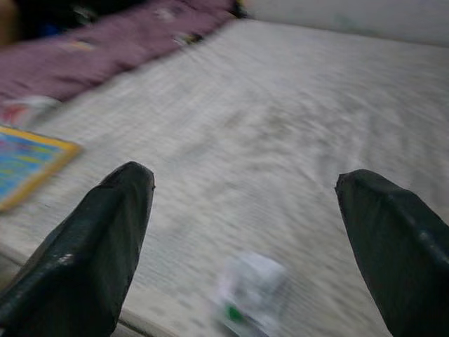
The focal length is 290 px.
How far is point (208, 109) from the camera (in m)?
0.607
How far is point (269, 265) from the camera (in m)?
0.298
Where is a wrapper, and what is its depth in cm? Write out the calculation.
Pixel: (251, 293)
Endpoints: (215, 288), (276, 300)
Size in pixels = √((276 - 215)² + (300 - 288)²) = 62 px
Physical size ≈ 6.3 cm
Distance from the camera = focal length · physical size / size in pixels = 290 · 6.3 / 62 = 29.5 cm
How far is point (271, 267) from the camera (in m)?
0.298
